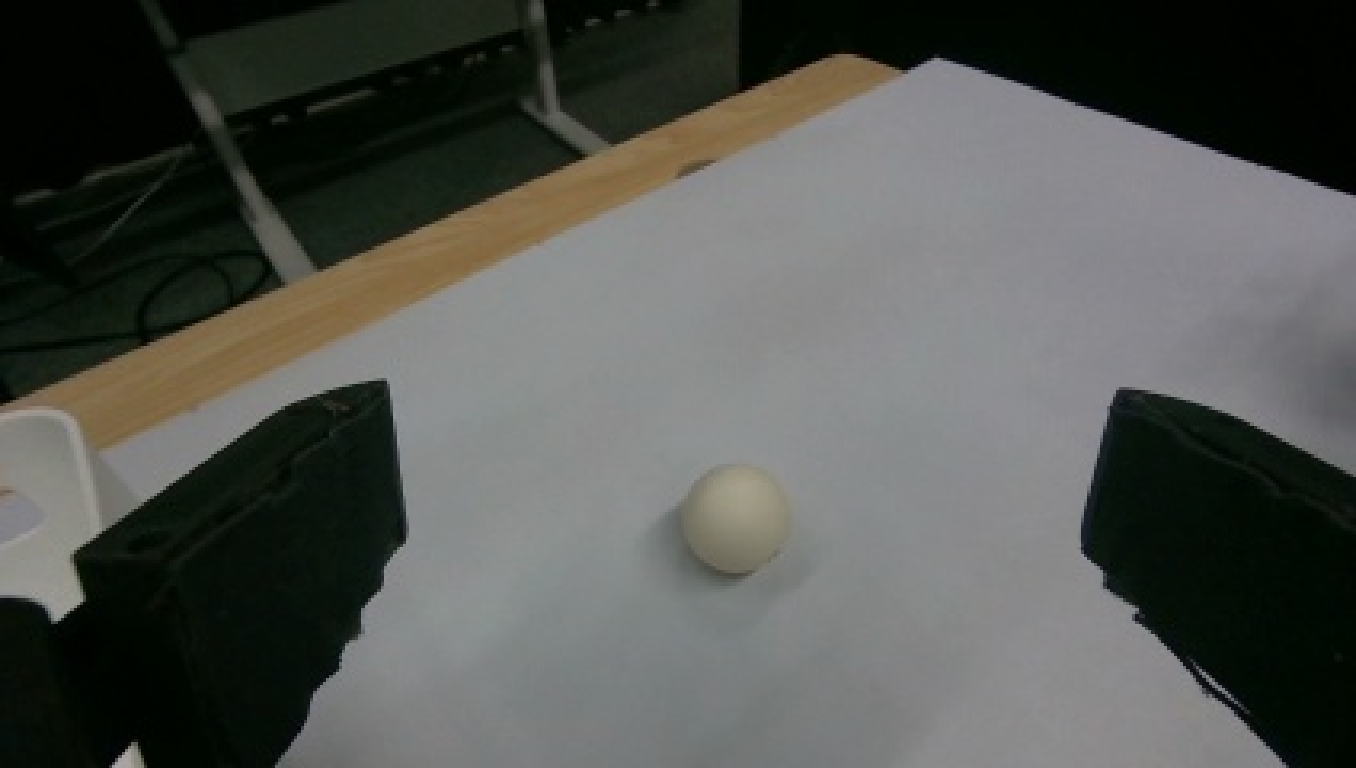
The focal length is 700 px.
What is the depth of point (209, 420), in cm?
32.9
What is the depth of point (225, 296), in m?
1.407
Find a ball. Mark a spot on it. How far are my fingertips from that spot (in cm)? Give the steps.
Where the fingertips would meet: at (737, 430), depth ≈ 11.4 cm
Ball: at (737, 520), depth ≈ 24.5 cm
Ahead = object depth - fingertip depth = 24.5 - 11.4 = 13.1 cm
Right of the fingertips ≈ 1.1 cm
Down from the fingertips ≈ 4.0 cm
Straight-line distance = √(ahead² + right² + down²) = √(13.1² + 1.1² + 4.0²) = 13.7 cm
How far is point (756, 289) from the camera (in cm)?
38.3
